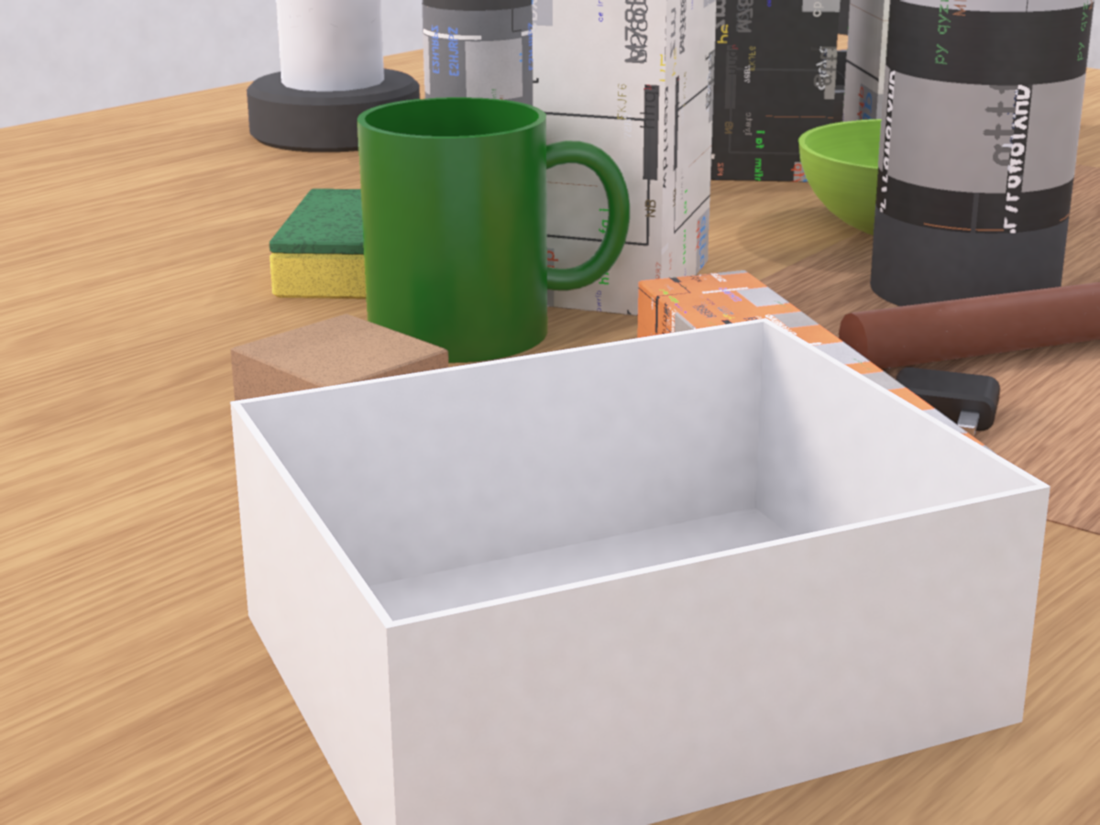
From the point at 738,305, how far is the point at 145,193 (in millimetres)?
447

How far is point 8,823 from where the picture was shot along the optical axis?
41.4 centimetres

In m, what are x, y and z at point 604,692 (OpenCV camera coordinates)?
(0.013, 0.066, 0.392)

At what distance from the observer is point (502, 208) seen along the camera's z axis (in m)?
0.691

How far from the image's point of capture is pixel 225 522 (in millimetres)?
569

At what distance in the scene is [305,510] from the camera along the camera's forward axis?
0.417m

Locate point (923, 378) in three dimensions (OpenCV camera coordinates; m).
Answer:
(0.145, -0.013, 0.649)

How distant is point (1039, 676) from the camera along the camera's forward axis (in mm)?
475

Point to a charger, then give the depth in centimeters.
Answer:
(956, 395), 63.4 centimeters

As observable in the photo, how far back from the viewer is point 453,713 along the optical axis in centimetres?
37.7

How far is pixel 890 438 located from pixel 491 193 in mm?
253

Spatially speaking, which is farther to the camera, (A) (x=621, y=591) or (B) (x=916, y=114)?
(B) (x=916, y=114)

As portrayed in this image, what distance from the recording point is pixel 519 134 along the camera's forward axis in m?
0.685

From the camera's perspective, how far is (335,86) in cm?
106.3

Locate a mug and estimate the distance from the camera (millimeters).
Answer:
[470, 222], 687 millimeters

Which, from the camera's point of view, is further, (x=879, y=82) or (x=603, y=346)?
(x=879, y=82)

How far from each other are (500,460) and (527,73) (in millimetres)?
404

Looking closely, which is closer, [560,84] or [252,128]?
[560,84]

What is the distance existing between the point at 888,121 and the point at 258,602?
40.3 centimetres
